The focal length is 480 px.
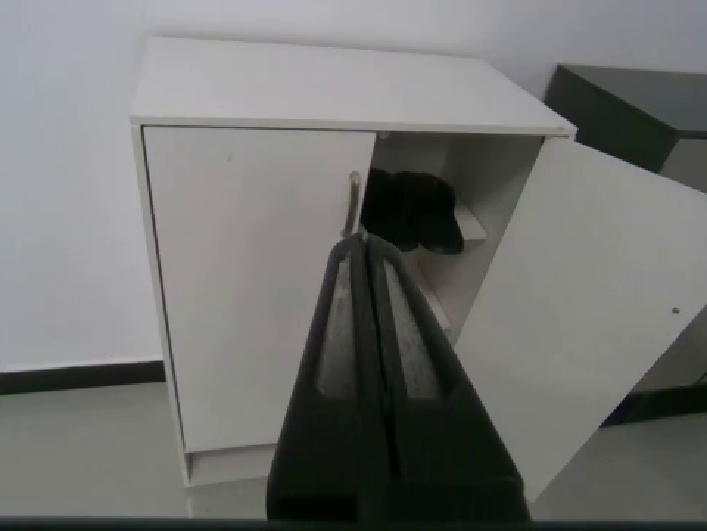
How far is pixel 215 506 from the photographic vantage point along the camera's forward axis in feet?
2.809

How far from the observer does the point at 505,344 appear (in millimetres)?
727

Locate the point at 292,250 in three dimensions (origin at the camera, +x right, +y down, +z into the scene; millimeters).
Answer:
(-72, -18, 553)

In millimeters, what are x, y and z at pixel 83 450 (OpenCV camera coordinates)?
(-520, 355, 882)

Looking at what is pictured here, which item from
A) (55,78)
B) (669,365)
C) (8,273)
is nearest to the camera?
(55,78)

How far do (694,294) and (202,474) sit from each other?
82.1cm

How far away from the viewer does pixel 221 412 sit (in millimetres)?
721

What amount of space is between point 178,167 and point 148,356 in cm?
65.2

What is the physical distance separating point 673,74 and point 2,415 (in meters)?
1.388

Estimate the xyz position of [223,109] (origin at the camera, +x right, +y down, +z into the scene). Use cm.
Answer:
(-12.2, -14.4, 44.1)

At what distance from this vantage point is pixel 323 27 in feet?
2.177

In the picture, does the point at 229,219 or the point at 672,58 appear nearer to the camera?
the point at 229,219

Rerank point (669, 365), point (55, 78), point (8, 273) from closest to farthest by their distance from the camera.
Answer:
point (55, 78), point (8, 273), point (669, 365)

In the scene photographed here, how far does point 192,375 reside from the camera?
2.117 ft

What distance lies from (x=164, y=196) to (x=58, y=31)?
0.317m

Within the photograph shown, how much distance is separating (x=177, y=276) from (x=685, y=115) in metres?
0.688

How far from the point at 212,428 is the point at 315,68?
55.1 centimetres

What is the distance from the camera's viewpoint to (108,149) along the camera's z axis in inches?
27.02

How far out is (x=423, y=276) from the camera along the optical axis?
920mm

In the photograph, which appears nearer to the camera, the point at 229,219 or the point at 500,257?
the point at 229,219

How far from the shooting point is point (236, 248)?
0.528m

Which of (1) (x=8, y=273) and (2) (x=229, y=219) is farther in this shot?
(1) (x=8, y=273)

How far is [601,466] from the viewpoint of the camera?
1.071m
